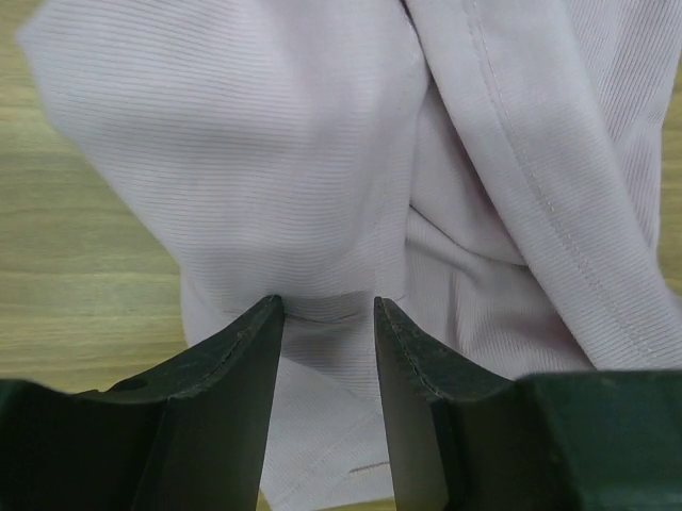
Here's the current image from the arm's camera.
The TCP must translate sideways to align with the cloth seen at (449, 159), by 1.8 inches to the right.
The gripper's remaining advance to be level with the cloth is 1.9 inches.
